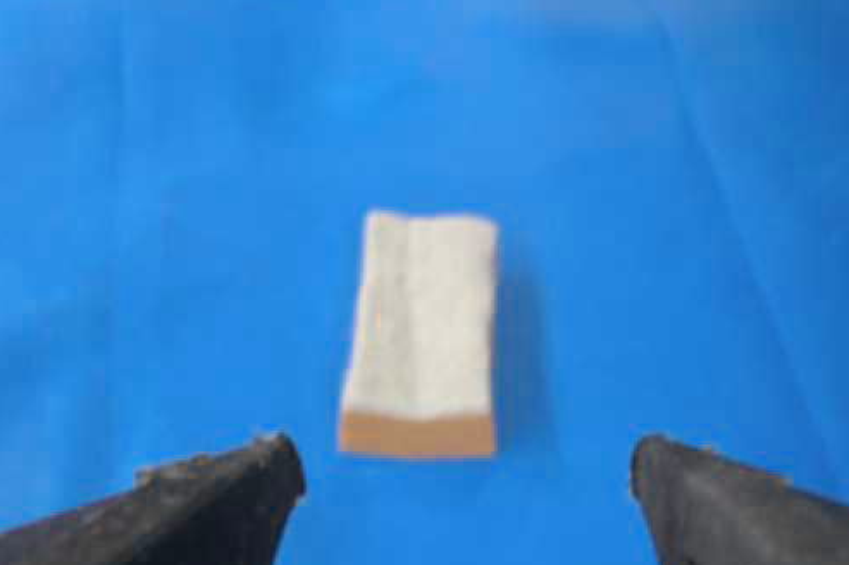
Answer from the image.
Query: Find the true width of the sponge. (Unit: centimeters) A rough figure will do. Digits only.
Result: 5
